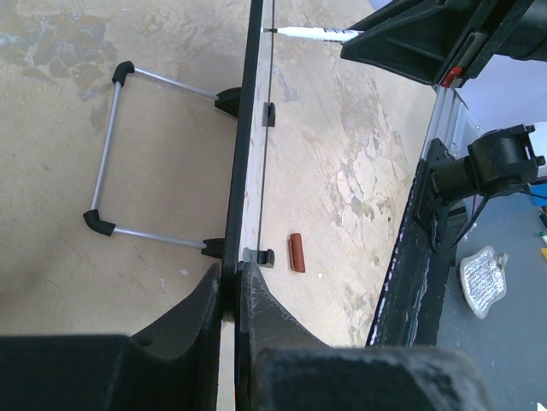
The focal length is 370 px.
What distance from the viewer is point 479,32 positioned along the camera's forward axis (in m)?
0.264

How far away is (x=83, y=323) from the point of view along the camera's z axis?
25.6cm

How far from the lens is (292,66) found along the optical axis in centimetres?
48.9

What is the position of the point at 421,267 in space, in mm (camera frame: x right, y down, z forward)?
(211, 89, 534)

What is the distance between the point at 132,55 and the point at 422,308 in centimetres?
46.8

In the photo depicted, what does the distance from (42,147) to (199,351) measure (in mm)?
272

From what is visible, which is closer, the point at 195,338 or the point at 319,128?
the point at 195,338

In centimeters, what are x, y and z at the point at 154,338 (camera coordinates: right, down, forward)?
(-2.4, 2.7, 7.4)

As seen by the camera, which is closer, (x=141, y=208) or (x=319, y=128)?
(x=141, y=208)

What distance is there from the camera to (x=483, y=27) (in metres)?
0.264

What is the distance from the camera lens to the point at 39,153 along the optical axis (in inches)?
10.57

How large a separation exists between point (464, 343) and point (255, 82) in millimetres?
547

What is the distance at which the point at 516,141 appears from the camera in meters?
0.507

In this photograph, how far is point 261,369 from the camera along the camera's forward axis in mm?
32

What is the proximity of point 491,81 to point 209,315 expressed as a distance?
33.50 inches

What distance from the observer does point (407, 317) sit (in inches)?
19.02

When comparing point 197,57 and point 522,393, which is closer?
point 197,57

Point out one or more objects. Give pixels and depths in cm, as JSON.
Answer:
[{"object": "marker", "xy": [316, 34], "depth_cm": 29.8}]
